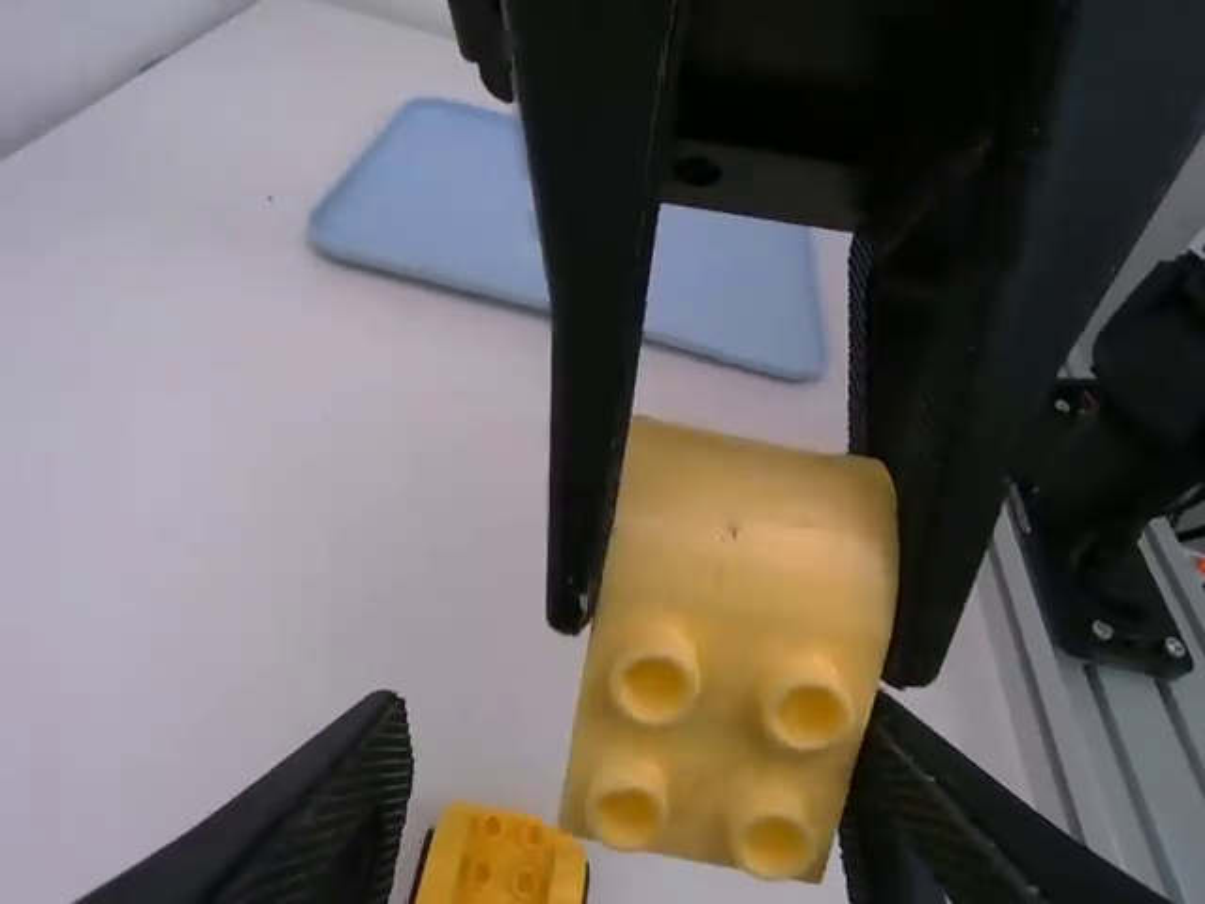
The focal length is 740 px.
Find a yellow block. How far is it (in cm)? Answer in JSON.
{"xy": [744, 622], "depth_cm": 7.7}
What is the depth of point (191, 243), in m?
0.476
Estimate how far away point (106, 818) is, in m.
0.261
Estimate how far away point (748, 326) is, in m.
0.554
